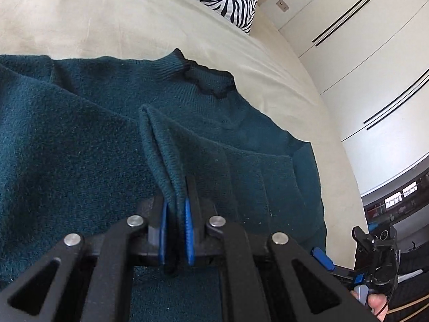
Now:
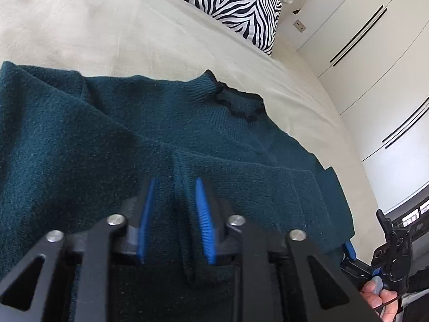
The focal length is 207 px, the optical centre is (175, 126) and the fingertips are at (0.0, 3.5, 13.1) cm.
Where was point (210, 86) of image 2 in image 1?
[178, 64]
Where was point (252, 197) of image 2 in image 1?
[213, 177]
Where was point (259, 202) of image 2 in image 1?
[220, 183]
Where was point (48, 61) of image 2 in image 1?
[21, 47]
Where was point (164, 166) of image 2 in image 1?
[130, 139]
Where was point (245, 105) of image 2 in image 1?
[215, 83]
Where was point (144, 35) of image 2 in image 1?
[115, 16]
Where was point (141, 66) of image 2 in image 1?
[110, 47]
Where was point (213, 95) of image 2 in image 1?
[181, 72]
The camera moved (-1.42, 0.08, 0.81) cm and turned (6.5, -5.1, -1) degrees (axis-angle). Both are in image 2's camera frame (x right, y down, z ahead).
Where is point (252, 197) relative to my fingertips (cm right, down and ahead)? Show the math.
Match in image 1: (213, 177)
Lens distortion: too large to triangulate
Depth by eye ≈ 16.5 cm
Right of the camera ≈ 6.8 cm
Down from the camera ≈ 6.2 cm
Offset = (right, down, depth) − fingertips = (6.8, 6.2, 16.5) − (0.0, 3.5, 13.1) = (6.8, 2.7, 3.4) cm
Between the fingers? no
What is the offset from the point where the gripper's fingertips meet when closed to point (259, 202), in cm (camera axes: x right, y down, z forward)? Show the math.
Match in image 1: (220, 183)
Lens distortion: too large to triangulate
Depth by eye ≈ 16.4 cm
Right of the camera ≈ 7.5 cm
Down from the camera ≈ 6.7 cm
Offset = (right, down, depth) − fingertips = (7.5, 6.7, 16.4) − (0.0, 3.5, 13.1) = (7.5, 3.2, 3.3) cm
Between the fingers? no
